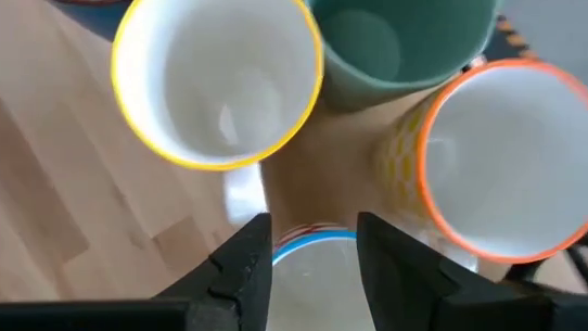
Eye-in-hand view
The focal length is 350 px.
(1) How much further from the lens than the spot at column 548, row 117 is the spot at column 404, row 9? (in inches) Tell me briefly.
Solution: Roughly 2.5 in farther from the camera.
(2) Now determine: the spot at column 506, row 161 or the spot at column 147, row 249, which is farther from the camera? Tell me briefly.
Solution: My answer is the spot at column 147, row 249.
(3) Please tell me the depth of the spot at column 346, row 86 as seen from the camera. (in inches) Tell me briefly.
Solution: The camera is 6.8 in from the spot at column 346, row 86.
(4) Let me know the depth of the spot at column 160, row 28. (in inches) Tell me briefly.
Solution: Approximately 6.1 in.
